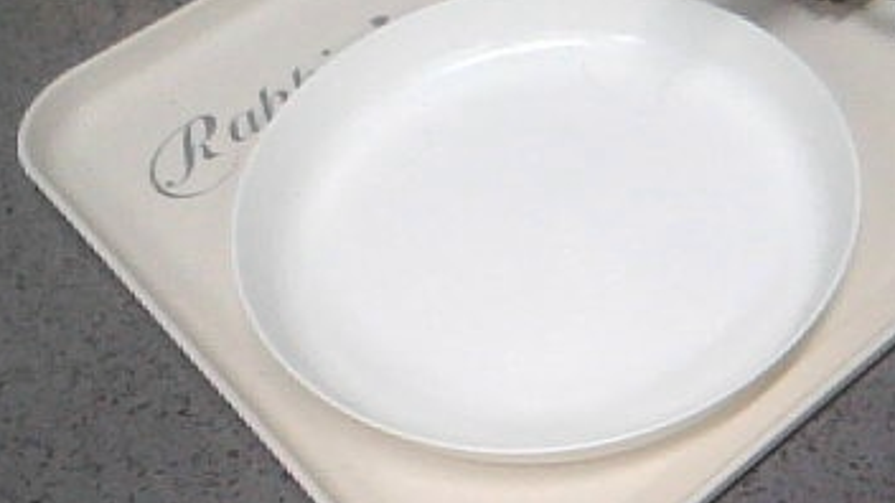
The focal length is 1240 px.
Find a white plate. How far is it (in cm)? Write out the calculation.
Location: (550, 217)
Edges: (235, 221), (855, 221)
Apparent size = 855 - 235 = 620 px
Actual size ≈ 18.0 cm
Distance from the camera = focal length * actual size / apparent size = 1240 * 18.0 / 620 = 36.0 cm
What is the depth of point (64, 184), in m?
0.401
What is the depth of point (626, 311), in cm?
35.8
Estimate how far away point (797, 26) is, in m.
0.426
